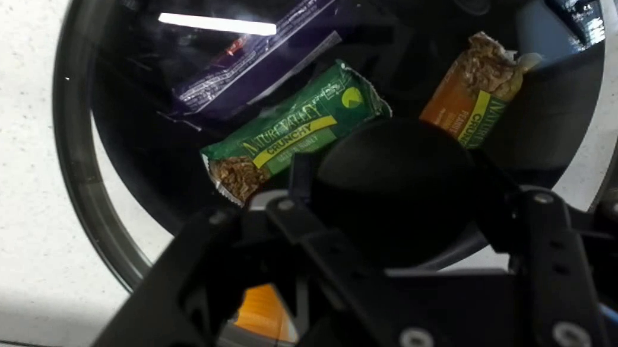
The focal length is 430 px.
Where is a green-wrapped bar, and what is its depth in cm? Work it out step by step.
Position in the image: (304, 128)
Opposite edges: (211, 180), (370, 84)
Size in the image = √((370 - 211)² + (180 - 84)²) = 186 px
Actual size ≈ 12.9 cm
Depth = focal length · actual size / size in the image = 430 · 12.9 / 186 = 29.8 cm
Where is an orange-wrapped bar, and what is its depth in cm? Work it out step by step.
Position in the image: (465, 92)
Opposite edges: (449, 68), (505, 106)
Size in the image = √((505 - 449)² + (106 - 68)²) = 68 px
Actual size ≈ 4.2 cm
Depth = focal length · actual size / size in the image = 430 · 4.2 / 68 = 26.6 cm
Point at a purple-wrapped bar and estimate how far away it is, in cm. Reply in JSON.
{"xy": [263, 56], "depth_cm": 25.3}
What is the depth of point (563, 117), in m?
0.263
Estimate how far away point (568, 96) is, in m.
0.259
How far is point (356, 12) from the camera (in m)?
0.258
